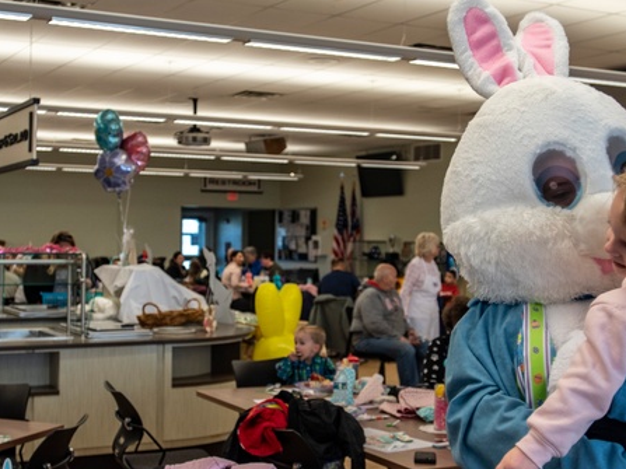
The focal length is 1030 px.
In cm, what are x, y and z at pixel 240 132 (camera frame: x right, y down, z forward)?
(-117, -162, 1644)

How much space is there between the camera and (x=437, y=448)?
13.9ft

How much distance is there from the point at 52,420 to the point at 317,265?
49.5ft

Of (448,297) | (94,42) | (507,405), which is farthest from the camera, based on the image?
(448,297)

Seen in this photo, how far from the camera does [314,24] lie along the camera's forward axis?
8829 millimetres

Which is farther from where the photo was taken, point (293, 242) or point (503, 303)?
point (293, 242)

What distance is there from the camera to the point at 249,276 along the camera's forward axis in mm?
14750

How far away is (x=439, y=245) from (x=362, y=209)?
8557 millimetres

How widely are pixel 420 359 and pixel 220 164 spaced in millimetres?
11905

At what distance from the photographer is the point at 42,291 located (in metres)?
9.75

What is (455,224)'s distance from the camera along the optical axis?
6.94ft

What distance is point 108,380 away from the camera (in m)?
6.92

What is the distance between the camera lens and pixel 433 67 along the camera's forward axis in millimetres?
10750

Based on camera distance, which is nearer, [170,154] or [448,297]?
[448,297]

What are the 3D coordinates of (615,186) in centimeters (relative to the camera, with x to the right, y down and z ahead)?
(57, -9, 202)

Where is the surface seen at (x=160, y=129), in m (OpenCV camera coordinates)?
(-2.39, -1.64, 16.02)

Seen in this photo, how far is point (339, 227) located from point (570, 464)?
18.4 metres

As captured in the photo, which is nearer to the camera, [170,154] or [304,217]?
[170,154]

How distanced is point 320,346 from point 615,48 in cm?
525

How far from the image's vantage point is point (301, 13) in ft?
27.6

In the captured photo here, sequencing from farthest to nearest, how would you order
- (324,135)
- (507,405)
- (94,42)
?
(324,135)
(94,42)
(507,405)

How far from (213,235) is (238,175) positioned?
3.13 meters

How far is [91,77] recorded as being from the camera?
37.8 ft
